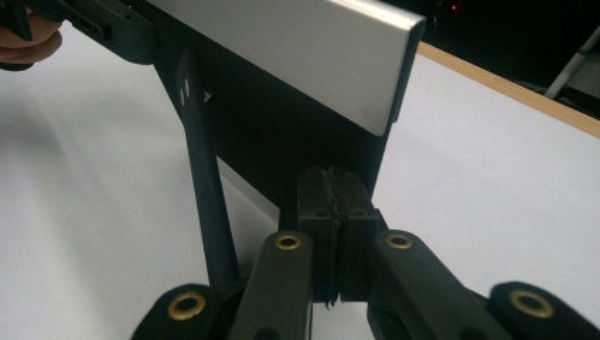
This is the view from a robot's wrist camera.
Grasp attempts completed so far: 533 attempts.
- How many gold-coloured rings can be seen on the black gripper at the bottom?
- Four rings
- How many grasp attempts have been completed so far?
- So far, 533 grasp attempts have been completed.
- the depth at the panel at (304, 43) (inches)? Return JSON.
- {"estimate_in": 3.3}
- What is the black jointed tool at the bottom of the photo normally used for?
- It is normally used for gripping and holding objects.
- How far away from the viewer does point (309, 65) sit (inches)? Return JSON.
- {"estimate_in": 3.4}
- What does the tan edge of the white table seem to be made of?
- It seems to be made of wood.
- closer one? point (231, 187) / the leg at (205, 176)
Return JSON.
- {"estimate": "leg at (205, 176)"}
